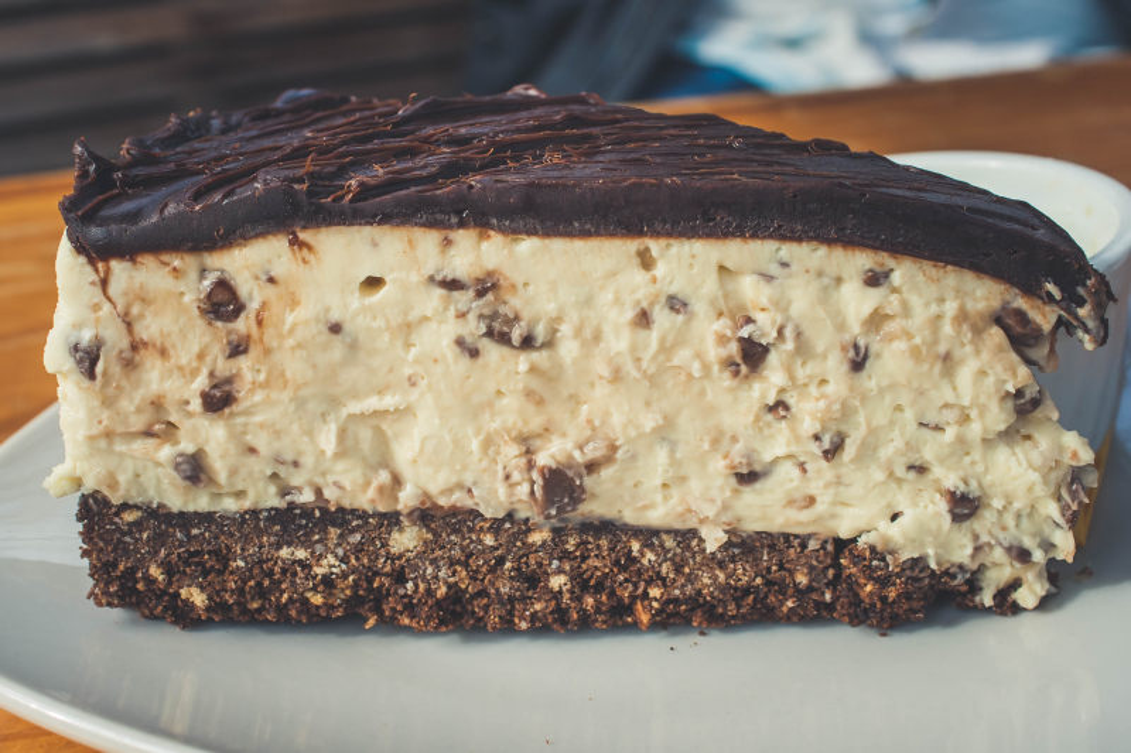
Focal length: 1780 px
Range to the cream cheese filling @ 576,389, in centimetres? Format: JSON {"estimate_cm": 20.9}
Give me the longest visible dimension of the cake dessert @ 554,368. Measure in centimetres. Format: JSON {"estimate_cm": 11.8}
Give me the longest visible dimension of the crumbly cake base @ 488,571. Measure in centimetres. Format: JSON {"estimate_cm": 11.3}
Before I go further, how long is the cream cheese filling @ 576,389, in centimetres? Format: JSON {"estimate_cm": 12.2}
